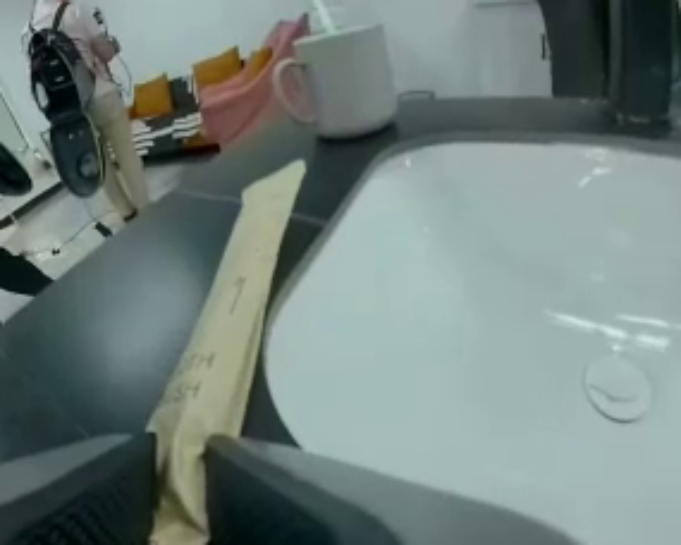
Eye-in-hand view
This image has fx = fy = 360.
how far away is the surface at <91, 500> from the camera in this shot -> 0.064 meters
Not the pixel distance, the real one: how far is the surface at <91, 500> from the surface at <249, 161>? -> 0.325 meters
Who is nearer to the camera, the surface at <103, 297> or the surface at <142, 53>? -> the surface at <103, 297>
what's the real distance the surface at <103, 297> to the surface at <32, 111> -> 4.207 meters
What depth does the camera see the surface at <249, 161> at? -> 0.341 meters
